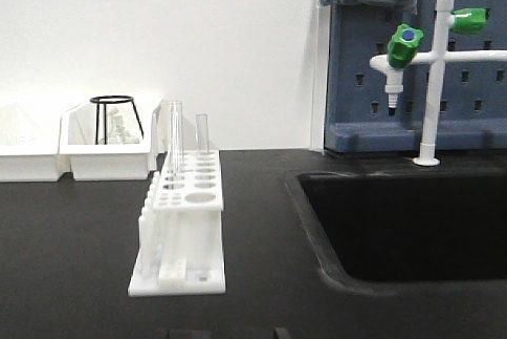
Which horizontal direction in the camera image points from the green-handled tap at 405,41 toward the test tube at 201,119: left or right? Answer in JSON.
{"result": "left"}
Using pixel coordinates with the origin at the top-left corner, does the test tube at 201,119 have a smaller x value than the green-handled tap at 405,41? Answer in JSON.
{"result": "yes"}
In a depth map where nearer surfaces are rendered brighter, which of the green-handled tap at 405,41 or the test tube at 201,119 would appear darker? Answer in JSON.
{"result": "the test tube"}
